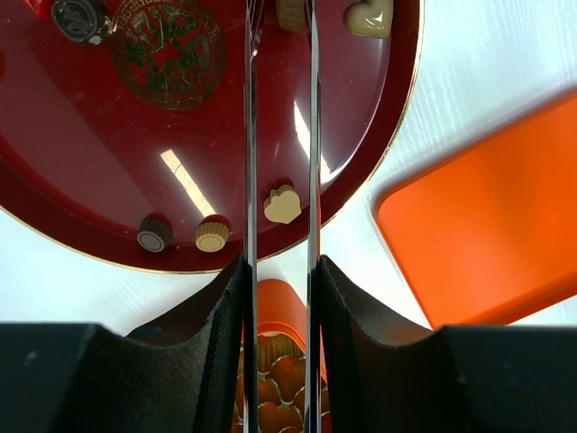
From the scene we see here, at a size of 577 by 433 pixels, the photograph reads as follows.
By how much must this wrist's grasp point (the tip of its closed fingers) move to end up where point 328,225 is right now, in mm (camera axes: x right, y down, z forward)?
(35, -12, 136)

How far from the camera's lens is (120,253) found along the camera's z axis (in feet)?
0.855

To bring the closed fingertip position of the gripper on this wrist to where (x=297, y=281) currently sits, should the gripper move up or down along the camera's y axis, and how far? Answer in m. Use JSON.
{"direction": "down", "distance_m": 0.037}

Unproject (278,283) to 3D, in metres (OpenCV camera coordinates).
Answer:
(-0.010, 0.055, 0.301)

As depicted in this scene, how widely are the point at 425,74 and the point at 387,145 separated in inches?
2.22

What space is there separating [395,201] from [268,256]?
107mm

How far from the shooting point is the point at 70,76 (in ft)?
0.724

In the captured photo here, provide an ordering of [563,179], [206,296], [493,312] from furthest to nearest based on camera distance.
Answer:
[493,312] > [563,179] > [206,296]

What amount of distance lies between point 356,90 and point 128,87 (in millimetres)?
148

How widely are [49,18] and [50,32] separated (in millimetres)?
12

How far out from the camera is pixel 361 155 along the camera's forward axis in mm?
248

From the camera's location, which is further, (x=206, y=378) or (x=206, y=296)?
(x=206, y=296)

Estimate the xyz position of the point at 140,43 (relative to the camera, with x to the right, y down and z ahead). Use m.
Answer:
(-0.091, -0.107, 0.214)

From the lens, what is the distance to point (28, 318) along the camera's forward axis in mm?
310

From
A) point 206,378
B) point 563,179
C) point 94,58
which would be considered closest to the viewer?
point 206,378

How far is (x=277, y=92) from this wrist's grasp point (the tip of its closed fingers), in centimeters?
13.1

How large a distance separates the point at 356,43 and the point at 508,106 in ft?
0.394

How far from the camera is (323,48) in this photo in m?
0.222

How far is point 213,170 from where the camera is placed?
254 millimetres

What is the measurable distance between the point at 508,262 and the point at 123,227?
0.326 m

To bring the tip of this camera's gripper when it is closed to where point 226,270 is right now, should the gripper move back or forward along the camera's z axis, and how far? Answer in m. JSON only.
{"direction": "back", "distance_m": 0.028}

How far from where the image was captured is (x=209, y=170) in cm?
25.4

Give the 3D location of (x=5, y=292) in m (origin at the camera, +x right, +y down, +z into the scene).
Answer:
(-0.239, 0.063, 0.296)

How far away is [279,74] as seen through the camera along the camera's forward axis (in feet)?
0.745

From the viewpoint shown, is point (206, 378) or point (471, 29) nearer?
point (206, 378)

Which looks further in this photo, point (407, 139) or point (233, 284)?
point (407, 139)

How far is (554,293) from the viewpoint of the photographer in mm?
329
